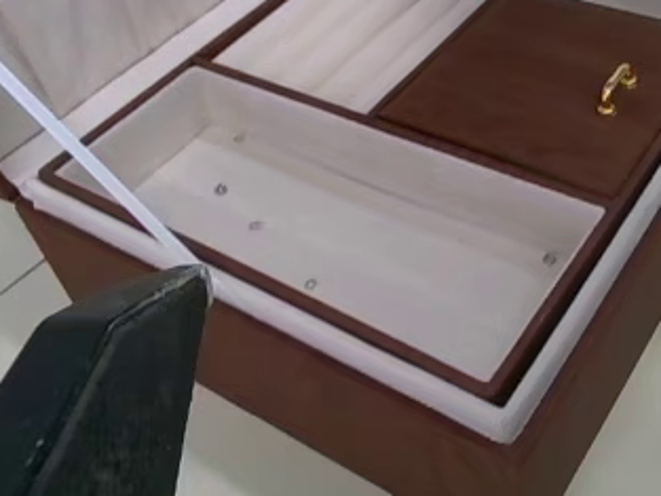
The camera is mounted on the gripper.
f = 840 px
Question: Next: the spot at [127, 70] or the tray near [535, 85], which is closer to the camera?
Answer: tray near [535, 85]

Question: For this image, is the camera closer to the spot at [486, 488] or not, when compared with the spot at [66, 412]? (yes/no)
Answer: No

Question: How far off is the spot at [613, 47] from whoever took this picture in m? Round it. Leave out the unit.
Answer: 0.25

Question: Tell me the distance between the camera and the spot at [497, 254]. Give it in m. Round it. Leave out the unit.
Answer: 0.22

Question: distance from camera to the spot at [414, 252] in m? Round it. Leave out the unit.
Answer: 0.23

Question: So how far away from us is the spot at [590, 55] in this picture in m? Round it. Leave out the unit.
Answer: 0.25

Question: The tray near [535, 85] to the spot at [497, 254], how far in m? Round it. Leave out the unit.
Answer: 0.06

